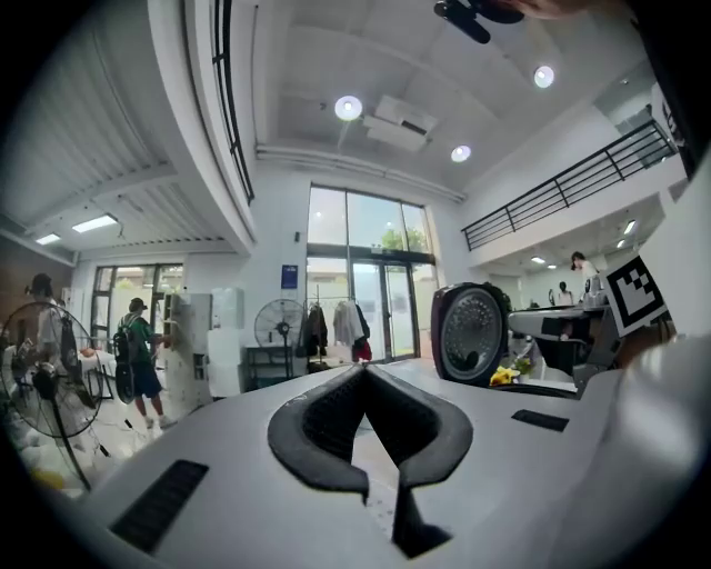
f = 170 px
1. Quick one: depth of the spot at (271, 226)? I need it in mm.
3019mm
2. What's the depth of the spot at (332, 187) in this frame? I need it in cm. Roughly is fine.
398cm
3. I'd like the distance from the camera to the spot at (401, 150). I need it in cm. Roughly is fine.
402cm
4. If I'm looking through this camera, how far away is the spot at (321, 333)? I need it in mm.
2599mm
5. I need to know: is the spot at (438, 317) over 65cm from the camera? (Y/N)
N
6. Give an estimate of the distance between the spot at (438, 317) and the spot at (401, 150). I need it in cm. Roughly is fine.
545cm
